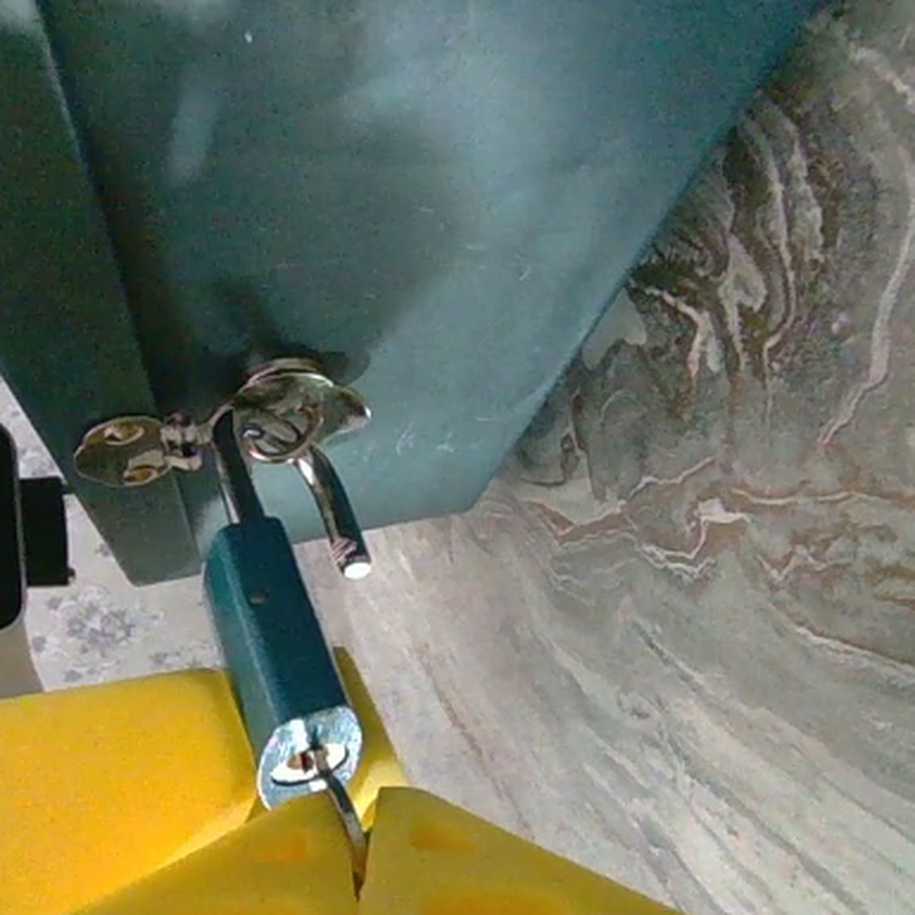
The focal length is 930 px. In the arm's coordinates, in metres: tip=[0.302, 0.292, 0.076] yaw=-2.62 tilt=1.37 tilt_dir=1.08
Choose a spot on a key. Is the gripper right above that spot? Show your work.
Key: at (352, 828)
Spot straight below the gripper: (883, 705)
Error right in the picture ≈ 0.001 m
Error up in the picture ≈ 0.011 m (measured in the arm's xy plane; from this camera angle, the point appears below the landing spot)
Picture right, in the arm's axes = (cos(yaw), sin(yaw)) = (cos(-2.62), sin(-2.62)) = (-0.867, -0.498)
Picture up, in the arm's axes = (-sin(yaw), cos(yaw)) = (0.498, -0.867)
Move = error right * picture right + error up * picture up = 0.001 * (-0.867, -0.498) + 0.011 * (0.498, -0.867) = (0.005, -0.010) m
New position = tip + move = (0.302, 0.292) + (0.005, -0.010) = (0.307, 0.282) m
Distance to move = sqrt(0.005^2 + (-0.010)^2) = 0.011 m
Lined up (within 0.02 m)? 0.011 < 0.02, so yes
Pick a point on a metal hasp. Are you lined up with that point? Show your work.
Metal hasp: at (274, 412)
Spot straight below the gripper: (883, 705)
Error right in the picture ≈ -0.048 m
Error up in the picture ≈ 0.011 m
Picture right, in the arm's axes = (cos(yaw), sin(yaw)) = (cos(-2.62), sin(-2.62)) = (-0.867, -0.498)
Picture up, in the arm's axes = (-sin(yaw), cos(yaw)) = (0.498, -0.867)
Move = error right * picture right + error up * picture up = -0.048 * (-0.867, -0.498) + 0.011 * (0.498, -0.867) = (0.047, 0.014) m
New position = tip + move = (0.302, 0.292) + (0.047, 0.014) = (0.349, 0.306) m
Distance to move = sqrt(0.047^2 + 0.014^2) = 0.049 m
Lined up (within 0.02 m)? 0.049 >= 0.02, so no
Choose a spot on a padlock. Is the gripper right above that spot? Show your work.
Padlock: at (274, 638)
Spot straight below the gripper: (883, 705)
Error right in the picture ≈ -0.020 m
Error up in the picture ≈ 0.011 m
Picture right, in the arm's axes = (cos(yaw), sin(yaw)) = (cos(-2.62), sin(-2.62)) = (-0.867, -0.498)
Picture up, in the arm's axes = (-sin(yaw), cos(yaw)) = (0.498, -0.867)
Move = error right * picture right + error up * picture up = -0.020 * (-0.867, -0.498) + 0.011 * (0.498, -0.867) = (0.023, 0.000) m
New position = tip + move = (0.302, 0.292) + (0.023, 0.000) = (0.325, 0.292) m
Distance to move = sqrt(0.023^2 + 0.000^2) = 0.023 m
Lined up (within 0.02 m)? 0.023 >= 0.02, so no
